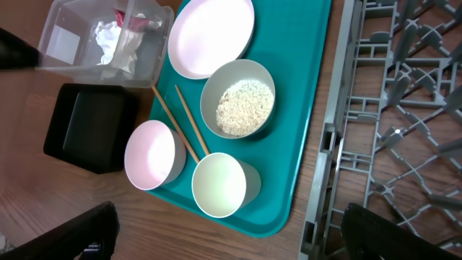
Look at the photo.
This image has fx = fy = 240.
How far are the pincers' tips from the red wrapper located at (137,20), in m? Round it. 0.45
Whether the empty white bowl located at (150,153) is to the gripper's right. No
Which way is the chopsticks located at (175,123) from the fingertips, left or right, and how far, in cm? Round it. left by 10
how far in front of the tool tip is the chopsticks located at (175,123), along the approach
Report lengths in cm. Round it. 32
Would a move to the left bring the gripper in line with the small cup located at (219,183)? Yes
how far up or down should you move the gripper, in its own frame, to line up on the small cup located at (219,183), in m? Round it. down by 0.12
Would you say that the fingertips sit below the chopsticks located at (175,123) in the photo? Yes
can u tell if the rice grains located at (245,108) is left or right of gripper right
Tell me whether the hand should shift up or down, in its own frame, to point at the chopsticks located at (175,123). down
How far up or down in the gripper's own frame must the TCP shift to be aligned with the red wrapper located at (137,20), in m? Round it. up by 0.07
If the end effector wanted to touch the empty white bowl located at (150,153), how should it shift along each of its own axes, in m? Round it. left by 0.15, down by 0.16, forward by 0.32
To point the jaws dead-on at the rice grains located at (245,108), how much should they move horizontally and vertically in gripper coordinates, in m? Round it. right by 0.02, down by 0.05
